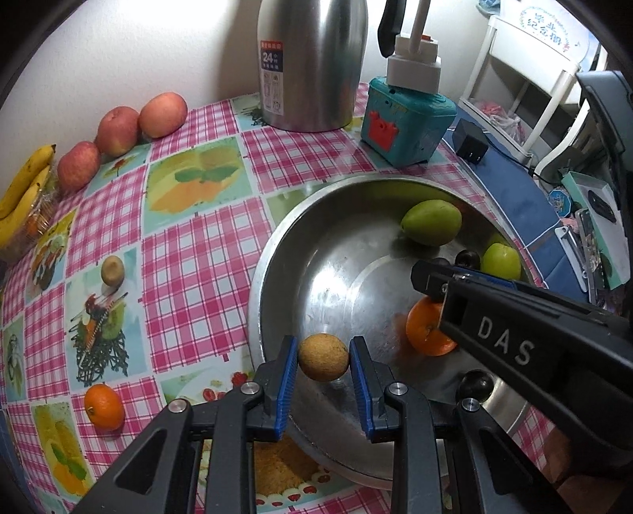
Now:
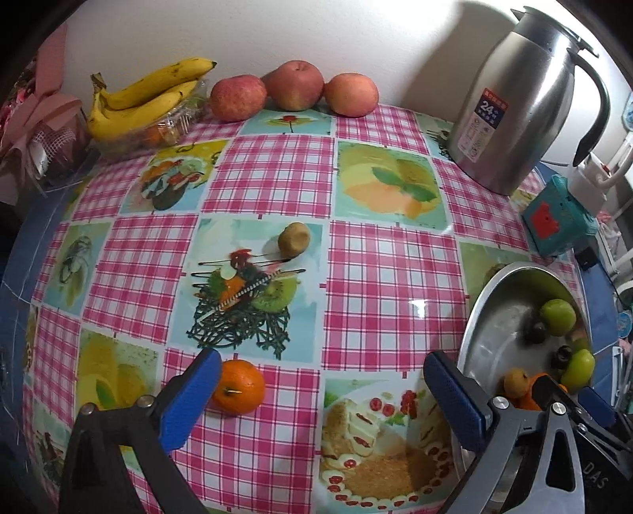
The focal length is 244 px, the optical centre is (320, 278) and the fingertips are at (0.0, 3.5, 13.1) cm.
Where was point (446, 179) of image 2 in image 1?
[254, 145]
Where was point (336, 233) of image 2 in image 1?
[145, 249]
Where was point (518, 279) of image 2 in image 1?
[351, 202]
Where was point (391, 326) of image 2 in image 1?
[200, 313]
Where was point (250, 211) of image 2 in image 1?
[91, 262]
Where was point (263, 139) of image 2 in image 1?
[98, 194]
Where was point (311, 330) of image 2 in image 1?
[140, 342]
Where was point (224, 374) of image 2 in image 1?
[87, 398]
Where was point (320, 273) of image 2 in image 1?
[137, 290]
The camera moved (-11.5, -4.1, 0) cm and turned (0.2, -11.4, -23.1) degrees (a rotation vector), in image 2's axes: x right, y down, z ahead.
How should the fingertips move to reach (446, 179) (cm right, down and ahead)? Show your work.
Same point in image 1: (254, 145)
Lens distortion: too large to triangulate
Depth by eye ≈ 24.9 cm
Right of the camera ≈ 15.3 cm
Down from the camera ≈ -12.1 cm
Offset = (right, down, depth) - fingertips = (15.3, -12.1, 24.9) - (0.0, 3.5, 13.1) = (15.3, -15.6, 11.8) cm
Between the fingers? no
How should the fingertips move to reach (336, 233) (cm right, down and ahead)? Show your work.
Same point in image 1: (145, 249)
Lens distortion: too large to triangulate
Depth by eye ≈ 21.0 cm
Right of the camera = (x - centre x) × depth / focal length = (336 - 320) × 21.0 / 244 = 1.4 cm
Down from the camera = (y - centre y) × depth / focal length = (233 - 278) × 21.0 / 244 = -3.9 cm
Offset = (right, down, depth) - fingertips = (1.4, -3.9, 21.0) - (0.0, 3.5, 13.1) = (1.4, -7.4, 7.9) cm
Between the fingers? no
